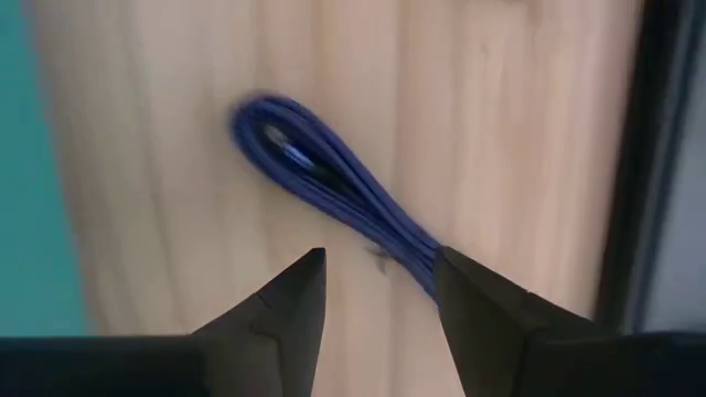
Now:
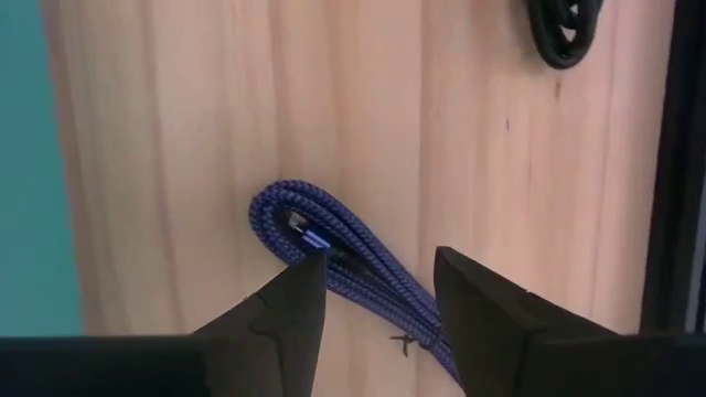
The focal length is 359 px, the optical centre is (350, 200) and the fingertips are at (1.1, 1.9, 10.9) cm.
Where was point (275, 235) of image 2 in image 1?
[258, 151]
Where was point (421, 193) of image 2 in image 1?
[397, 116]
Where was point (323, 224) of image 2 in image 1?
[306, 143]
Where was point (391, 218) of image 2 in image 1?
[367, 140]
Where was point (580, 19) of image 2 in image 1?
out of view
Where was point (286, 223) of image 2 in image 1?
[267, 136]
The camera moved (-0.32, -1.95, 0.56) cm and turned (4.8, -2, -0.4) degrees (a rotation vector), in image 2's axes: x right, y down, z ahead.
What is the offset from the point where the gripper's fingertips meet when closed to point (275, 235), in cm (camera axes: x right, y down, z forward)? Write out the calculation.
Match in image 1: (258, 151)
Lens distortion: small
With the camera's turn undone = (258, 151) rotated by (-4.8, 2, 0.4) degrees = (272, 181)
Parallax in y = 181 - 235 = -54 px
Pixels from centre = 181 - 200 = -19 px
Depth = (focal length · move down - pixels from centre · move ahead) / parallax = (359 · (-1.95) - (-19) · 0.56) / (-54) = (-700.05 - (-10.64)) / (-54) = -689.41 / (-54) = 12.8 cm
Right of the camera = (x - centre x) · depth / focal length = (275 - 350) · 12.8 / 359 = -2.7 cm
Down from the camera = (y - centre y) · depth / focal length = (235 - 200) · 12.8 / 359 = 1.2 cm
From the fingertips = (right, down, depth) - fingertips = (-2.7, 1.2, 12.8) - (1.1, 1.9, 10.9) = (-3.8, -0.7, 1.9) cm
Between the fingers? no
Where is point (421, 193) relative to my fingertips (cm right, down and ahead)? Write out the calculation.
Match in image 1: (397, 116)
Lens distortion: small
With the camera's turn undone = (397, 116) rotated by (-4.8, 2, 0.4) degrees = (409, 147)
Parallax in y = 147 - 193 = -46 px
Pixels from centre = 147 - 200 = -53 px
Depth = (focal length · move down - pixels from centre · move ahead) / parallax = (359 · (-1.95) - (-53) · 0.56) / (-46) = (-700.05 - (-29.68)) / (-46) = -670.37 / (-46) = 14.6 cm
Right of the camera = (x - centre x) · depth / focal length = (421 - 350) · 14.6 / 359 = 2.9 cm
Down from the camera = (y - centre y) · depth / focal length = (193 - 200) · 14.6 / 359 = -0.3 cm
From the fingertips = (right, down, depth) - fingertips = (2.9, -0.3, 14.6) - (1.1, 1.9, 10.9) = (1.8, -2.2, 3.7) cm
Between the fingers? no
